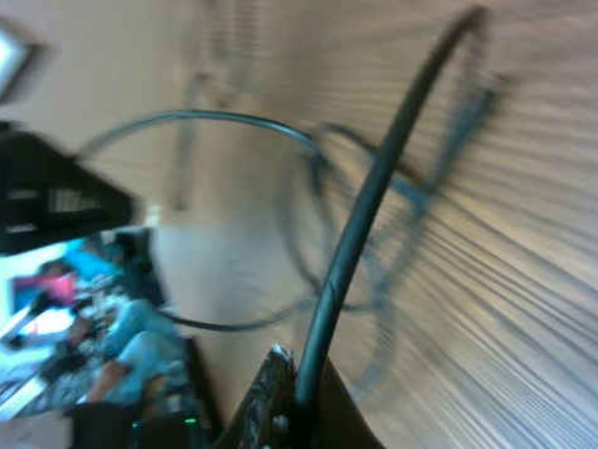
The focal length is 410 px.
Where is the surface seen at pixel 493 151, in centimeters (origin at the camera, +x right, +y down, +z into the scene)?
(8.4, -3.1, 17.2)

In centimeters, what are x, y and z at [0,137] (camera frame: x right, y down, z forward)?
(-16.3, -4.7, 22.2)

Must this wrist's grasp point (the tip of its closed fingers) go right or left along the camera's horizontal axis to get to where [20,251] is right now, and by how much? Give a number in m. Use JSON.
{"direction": "left", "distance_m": 0.164}

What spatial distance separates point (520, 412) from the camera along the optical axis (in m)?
0.159

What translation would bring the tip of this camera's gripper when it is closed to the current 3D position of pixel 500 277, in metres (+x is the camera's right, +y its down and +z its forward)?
(0.083, -0.012, 0.073)

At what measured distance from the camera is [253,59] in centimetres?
41.8

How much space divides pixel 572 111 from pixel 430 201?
2.92 inches

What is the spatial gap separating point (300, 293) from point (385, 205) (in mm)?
120

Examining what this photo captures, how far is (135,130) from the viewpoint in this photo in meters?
0.847

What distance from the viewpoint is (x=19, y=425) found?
1.263ft

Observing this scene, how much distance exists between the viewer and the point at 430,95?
0.668 feet

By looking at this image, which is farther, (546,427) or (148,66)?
(148,66)

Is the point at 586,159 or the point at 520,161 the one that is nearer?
the point at 586,159

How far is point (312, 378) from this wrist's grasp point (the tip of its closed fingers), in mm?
22

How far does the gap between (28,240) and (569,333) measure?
0.275 m

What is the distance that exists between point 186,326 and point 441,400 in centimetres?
51.5

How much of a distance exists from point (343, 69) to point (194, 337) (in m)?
0.458

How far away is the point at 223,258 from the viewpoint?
1.597ft

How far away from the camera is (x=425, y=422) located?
203 mm

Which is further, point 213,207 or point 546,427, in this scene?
point 213,207

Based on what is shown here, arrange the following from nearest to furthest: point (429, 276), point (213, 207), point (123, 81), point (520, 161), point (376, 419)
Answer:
point (520, 161), point (429, 276), point (376, 419), point (213, 207), point (123, 81)

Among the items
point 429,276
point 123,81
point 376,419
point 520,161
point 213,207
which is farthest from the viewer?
point 123,81

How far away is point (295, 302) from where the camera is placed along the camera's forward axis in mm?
326

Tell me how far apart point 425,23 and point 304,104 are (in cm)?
12.8

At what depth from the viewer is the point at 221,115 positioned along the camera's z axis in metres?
0.508

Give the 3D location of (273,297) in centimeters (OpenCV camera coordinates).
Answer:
(-2.3, 6.5, 36.4)

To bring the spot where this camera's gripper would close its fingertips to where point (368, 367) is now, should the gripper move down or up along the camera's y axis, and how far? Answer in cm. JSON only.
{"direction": "down", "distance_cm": 5.2}
